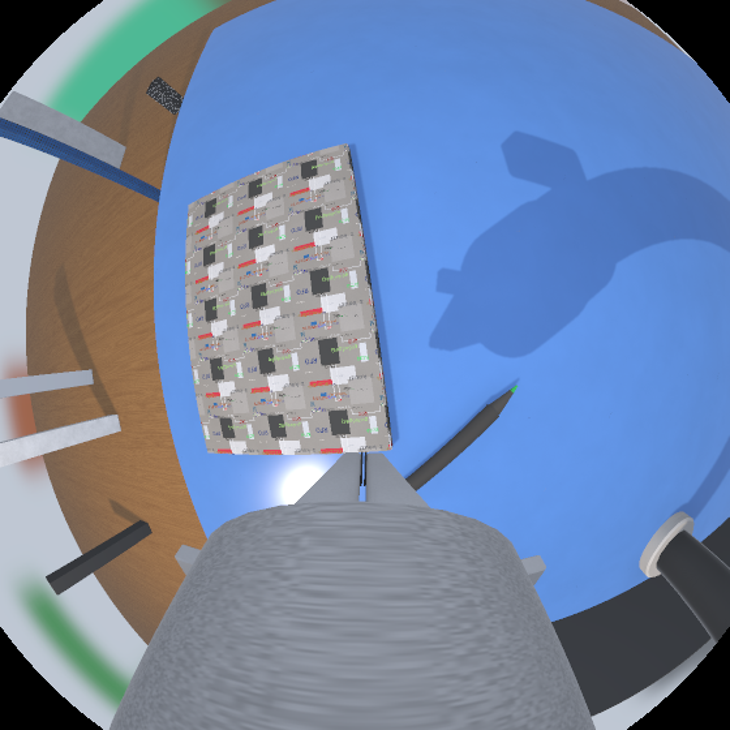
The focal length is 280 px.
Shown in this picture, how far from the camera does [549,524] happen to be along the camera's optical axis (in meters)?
0.179

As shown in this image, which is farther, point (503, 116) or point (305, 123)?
point (305, 123)

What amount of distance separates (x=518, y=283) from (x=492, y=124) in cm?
15.4

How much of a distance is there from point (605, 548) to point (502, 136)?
1.341 feet

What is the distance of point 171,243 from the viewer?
22.6 centimetres

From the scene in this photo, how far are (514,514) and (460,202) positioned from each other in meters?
0.250

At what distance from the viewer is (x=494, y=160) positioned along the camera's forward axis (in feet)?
0.550

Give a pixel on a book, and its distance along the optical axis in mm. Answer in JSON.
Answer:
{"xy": [284, 313], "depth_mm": 196}

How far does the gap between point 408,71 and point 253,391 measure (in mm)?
350

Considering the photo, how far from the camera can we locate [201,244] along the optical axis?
20.7 centimetres

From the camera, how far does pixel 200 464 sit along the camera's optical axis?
23.5 centimetres

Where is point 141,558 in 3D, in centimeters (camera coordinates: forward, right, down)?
(125.2, -168.3, 145.7)

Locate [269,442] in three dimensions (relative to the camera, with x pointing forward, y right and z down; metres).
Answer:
(0.206, -0.075, 0.061)

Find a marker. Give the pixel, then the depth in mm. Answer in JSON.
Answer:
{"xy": [459, 442], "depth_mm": 178}

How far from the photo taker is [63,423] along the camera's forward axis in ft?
4.437

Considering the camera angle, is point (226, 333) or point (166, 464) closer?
point (226, 333)

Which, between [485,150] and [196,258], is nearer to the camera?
[485,150]

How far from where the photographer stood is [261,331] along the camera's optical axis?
0.200 meters

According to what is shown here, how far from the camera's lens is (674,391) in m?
0.147
